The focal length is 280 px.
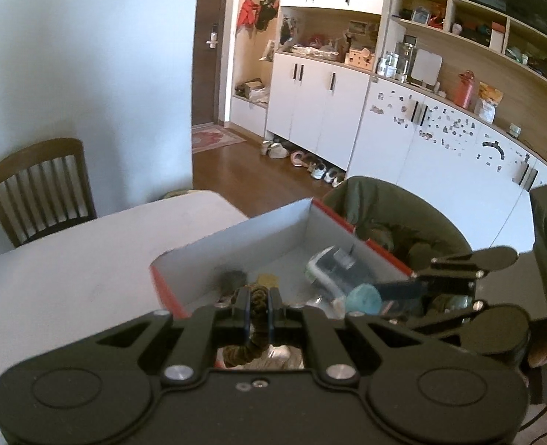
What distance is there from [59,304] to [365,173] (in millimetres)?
2016

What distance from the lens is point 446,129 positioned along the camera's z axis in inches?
55.15

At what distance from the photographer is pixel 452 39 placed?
122.5 cm

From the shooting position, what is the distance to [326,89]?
1.95m

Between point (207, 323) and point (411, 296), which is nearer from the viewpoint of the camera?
point (207, 323)

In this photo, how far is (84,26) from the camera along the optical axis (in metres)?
0.65

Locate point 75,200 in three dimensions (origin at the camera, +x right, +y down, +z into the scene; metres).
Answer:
(-0.817, -0.097, 0.920)

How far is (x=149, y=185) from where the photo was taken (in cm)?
129.1

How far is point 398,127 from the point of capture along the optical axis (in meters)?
1.65

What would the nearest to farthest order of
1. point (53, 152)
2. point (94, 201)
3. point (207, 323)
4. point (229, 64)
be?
point (207, 323), point (53, 152), point (94, 201), point (229, 64)

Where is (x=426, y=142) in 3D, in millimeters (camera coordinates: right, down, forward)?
(994, -521, 1538)

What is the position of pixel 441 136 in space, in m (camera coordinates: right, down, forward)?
(1.063, -0.545, 1.445)

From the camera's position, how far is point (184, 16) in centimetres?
89.9

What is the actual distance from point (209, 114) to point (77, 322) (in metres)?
3.08

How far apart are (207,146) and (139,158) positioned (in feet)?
4.92

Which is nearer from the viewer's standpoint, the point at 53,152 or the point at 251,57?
the point at 53,152

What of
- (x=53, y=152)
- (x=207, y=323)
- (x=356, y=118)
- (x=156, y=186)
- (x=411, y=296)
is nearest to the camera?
(x=207, y=323)

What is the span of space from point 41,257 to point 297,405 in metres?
0.57

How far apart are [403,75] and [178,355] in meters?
2.15

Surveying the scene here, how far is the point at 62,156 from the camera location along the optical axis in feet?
2.60

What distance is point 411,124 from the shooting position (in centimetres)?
156.6

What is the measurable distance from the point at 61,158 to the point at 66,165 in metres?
0.04

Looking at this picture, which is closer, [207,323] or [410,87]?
[207,323]
